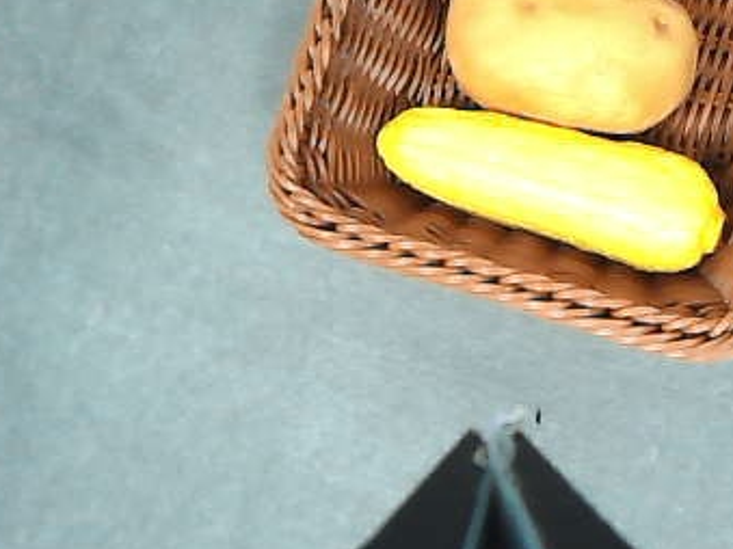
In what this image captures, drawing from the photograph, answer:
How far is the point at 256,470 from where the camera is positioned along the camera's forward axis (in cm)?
41.7

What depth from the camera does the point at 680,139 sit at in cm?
37.6

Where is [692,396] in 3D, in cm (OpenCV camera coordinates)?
(12.8, 4.8, 37.1)

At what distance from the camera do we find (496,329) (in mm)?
397

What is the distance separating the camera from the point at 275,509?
16.23 inches

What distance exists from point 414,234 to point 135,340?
0.151 m

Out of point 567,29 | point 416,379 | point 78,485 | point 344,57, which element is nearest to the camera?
point 567,29

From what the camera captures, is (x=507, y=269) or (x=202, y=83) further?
(x=202, y=83)

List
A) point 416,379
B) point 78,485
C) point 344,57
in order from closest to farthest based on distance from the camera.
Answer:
point 344,57 < point 416,379 < point 78,485

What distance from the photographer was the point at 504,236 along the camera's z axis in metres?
0.361

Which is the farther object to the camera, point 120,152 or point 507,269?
point 120,152

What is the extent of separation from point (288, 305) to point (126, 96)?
0.122 m

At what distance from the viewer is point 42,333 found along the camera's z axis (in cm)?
45.0

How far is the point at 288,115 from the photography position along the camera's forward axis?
36.6 cm

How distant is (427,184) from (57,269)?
183 millimetres

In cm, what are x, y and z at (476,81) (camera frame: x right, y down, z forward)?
(4.0, -7.0, 35.1)

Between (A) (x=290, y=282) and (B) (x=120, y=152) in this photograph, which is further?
(B) (x=120, y=152)

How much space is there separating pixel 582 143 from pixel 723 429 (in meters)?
0.126

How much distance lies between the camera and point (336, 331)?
415mm

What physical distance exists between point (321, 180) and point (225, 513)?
148mm

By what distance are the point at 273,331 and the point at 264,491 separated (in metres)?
0.066

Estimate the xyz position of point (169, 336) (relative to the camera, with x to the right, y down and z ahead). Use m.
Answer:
(-0.083, 0.026, 0.434)

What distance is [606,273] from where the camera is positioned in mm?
341
